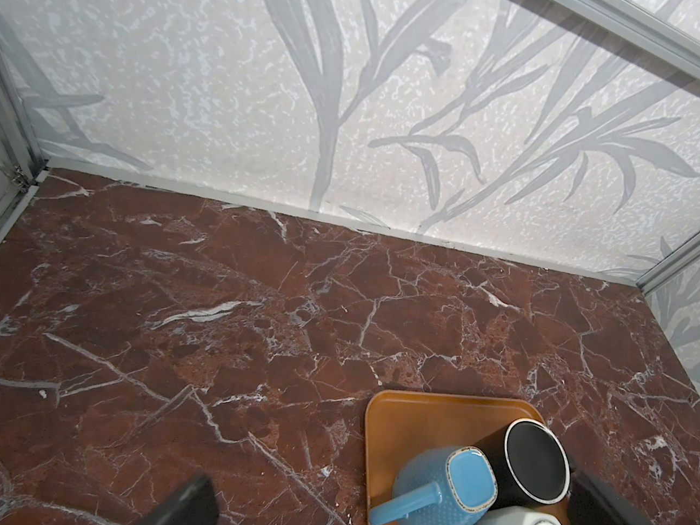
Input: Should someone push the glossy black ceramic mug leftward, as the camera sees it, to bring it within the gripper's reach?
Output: Yes.
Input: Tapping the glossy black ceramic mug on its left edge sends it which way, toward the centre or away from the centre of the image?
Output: Away from the centre.
